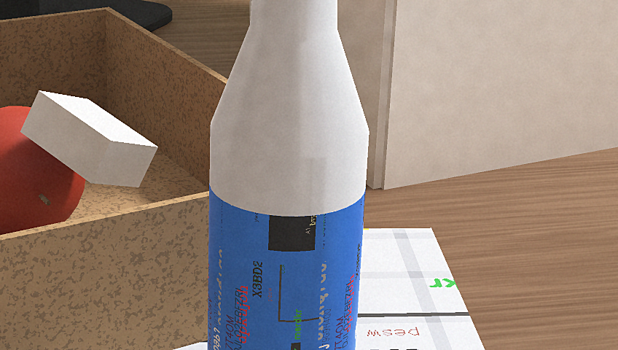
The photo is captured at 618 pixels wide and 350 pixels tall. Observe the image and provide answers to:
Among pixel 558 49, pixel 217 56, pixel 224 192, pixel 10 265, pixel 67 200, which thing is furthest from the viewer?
pixel 217 56

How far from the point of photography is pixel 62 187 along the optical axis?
25.74 inches

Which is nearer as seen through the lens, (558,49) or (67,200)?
(67,200)

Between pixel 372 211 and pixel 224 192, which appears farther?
pixel 372 211

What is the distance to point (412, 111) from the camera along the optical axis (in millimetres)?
758

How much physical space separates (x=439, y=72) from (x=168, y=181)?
175 mm

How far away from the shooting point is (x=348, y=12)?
764 mm

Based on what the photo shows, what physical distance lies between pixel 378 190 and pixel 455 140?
0.195ft

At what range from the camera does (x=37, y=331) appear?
1.786 feet

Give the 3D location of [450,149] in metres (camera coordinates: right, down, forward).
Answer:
(0.088, -0.016, 0.783)

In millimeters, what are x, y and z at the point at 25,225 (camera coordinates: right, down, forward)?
(-147, 26, 653)

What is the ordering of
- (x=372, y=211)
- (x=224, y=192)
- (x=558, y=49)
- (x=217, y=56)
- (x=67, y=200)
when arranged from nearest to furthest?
(x=224, y=192)
(x=67, y=200)
(x=372, y=211)
(x=558, y=49)
(x=217, y=56)

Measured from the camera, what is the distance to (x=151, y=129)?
808 millimetres

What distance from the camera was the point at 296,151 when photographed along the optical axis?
0.45m

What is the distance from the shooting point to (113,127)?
2.058 ft

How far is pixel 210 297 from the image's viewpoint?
0.49 metres

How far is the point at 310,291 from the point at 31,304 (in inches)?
5.38

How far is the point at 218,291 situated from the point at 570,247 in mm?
287

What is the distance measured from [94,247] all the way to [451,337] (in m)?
0.18

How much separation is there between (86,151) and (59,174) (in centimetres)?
4.8

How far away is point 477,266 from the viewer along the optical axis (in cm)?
68.1

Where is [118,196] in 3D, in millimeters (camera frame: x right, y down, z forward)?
(-111, 13, 736)

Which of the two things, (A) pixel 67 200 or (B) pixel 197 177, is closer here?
(A) pixel 67 200
